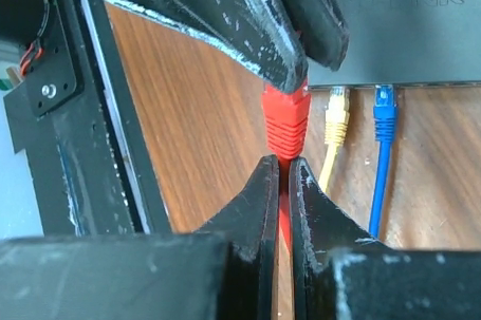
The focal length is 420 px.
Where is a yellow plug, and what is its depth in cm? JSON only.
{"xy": [337, 108], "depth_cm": 26.3}
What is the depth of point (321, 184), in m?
0.266
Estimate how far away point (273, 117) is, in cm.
12.5
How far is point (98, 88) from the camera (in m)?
0.388
